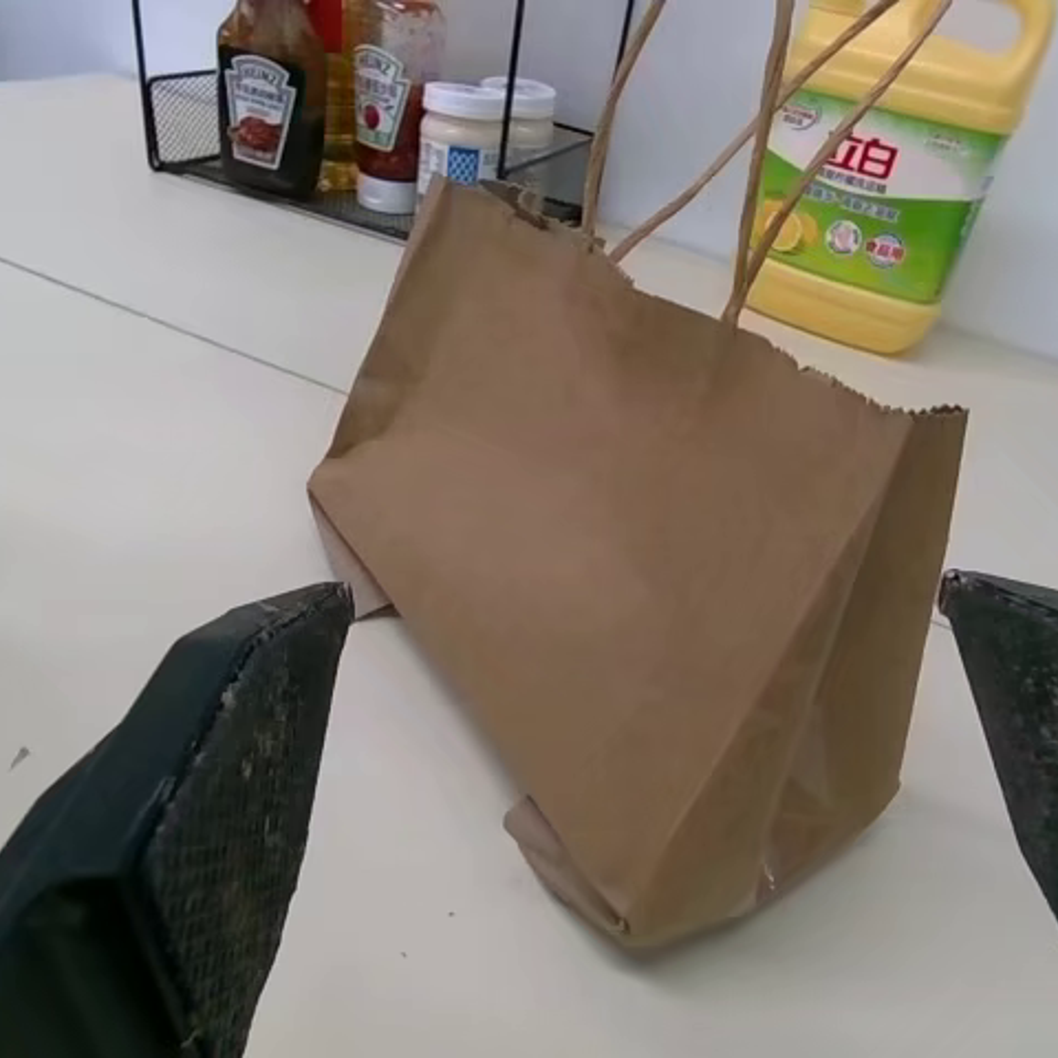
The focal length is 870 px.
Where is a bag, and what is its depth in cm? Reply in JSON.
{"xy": [624, 664], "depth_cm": 20.9}
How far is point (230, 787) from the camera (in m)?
0.07
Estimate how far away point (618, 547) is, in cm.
21.9
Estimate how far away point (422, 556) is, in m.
0.28
